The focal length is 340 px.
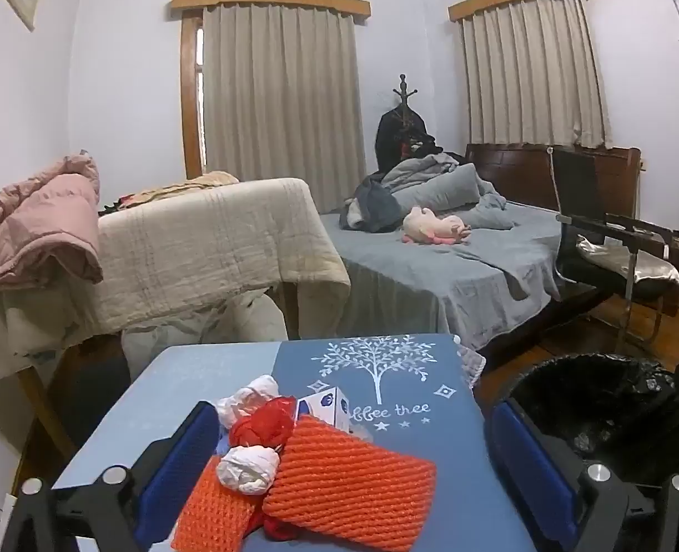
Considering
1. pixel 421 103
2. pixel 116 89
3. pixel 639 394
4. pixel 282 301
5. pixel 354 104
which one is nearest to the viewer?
pixel 639 394

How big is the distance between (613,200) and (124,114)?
3696 millimetres

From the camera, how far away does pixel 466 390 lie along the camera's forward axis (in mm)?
450

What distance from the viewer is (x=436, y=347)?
569 millimetres

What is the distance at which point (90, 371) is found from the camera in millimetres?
1494

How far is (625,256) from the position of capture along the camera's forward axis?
1037 mm

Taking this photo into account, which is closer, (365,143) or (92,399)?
(92,399)

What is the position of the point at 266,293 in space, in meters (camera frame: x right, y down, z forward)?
(-0.510, 0.117, 2.335)

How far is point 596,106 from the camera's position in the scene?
5.777 feet

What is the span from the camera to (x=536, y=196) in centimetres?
248.7

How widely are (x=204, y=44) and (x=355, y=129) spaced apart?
158.4 centimetres

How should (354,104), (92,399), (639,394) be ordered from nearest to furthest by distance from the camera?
(639,394) → (92,399) → (354,104)

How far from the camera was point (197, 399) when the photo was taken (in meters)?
0.480

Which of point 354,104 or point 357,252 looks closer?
point 357,252

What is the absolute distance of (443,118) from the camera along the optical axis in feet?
10.621

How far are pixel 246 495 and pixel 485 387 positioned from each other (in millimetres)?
1125

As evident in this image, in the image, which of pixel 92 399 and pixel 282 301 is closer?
pixel 282 301

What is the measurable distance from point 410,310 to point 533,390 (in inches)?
26.34

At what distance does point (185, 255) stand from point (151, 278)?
10.2cm

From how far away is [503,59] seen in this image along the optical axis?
2.352 metres

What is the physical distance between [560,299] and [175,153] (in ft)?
9.006

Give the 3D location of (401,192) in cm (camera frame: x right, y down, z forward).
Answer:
(35.0, -48.2, 190.6)

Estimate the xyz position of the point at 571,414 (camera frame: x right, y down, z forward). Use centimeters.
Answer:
(38.8, 22.4, 43.9)
